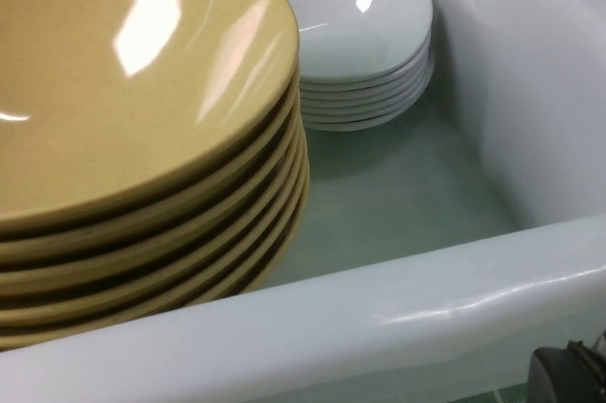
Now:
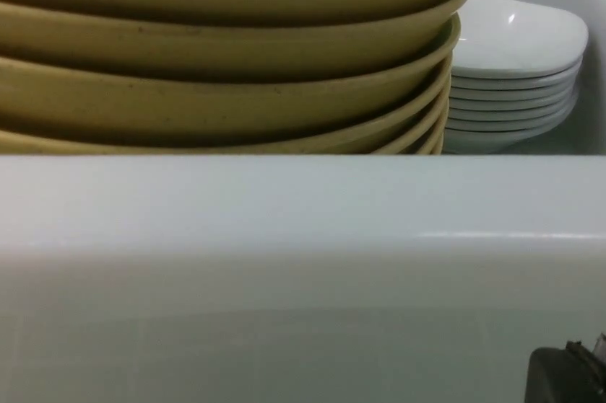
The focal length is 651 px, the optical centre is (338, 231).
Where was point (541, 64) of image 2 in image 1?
[393, 57]
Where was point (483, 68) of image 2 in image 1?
[342, 74]
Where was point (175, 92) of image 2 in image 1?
[86, 265]
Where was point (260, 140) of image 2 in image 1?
[157, 266]
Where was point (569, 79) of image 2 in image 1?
[421, 59]
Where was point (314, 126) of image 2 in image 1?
[194, 243]
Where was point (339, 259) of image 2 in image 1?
[216, 386]
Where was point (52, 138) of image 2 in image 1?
[7, 307]
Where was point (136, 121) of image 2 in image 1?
[64, 286]
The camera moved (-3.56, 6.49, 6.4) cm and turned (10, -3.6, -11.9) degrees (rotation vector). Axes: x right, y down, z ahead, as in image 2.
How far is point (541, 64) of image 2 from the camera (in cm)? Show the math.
In image 1: (393, 57)
Lens distortion: small
Corrected for the turn = (393, 57) rotated by (-10, 3.6, 11.9) degrees = (455, 192)
Shift in y = 192 - 64 = 128 px
Pixels from centre = 192 - 231 = -39 px
Depth = (focal length * move down - pixels from centre * move ahead) / shift = (651 * 6.49 - (-39) * 6.4) / 128 = (4224.99 - (-249.6)) / 128 = 4474.59 / 128 = 35.0 cm
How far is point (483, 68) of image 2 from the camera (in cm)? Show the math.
In image 1: (342, 74)
Lens distortion: small
Corrected for the turn = (342, 74) rotated by (-10, 3.6, 11.9) degrees = (402, 198)
Shift in y = 198 - 68 = 130 px
Pixels from centre = 198 - 231 = -33 px
Depth = (focal length * move down - pixels from centre * move ahead) / shift = (651 * 6.49 - (-33) * 6.4) / 130 = (4224.99 - (-211.2)) / 130 = 4436.19 / 130 = 34.1 cm
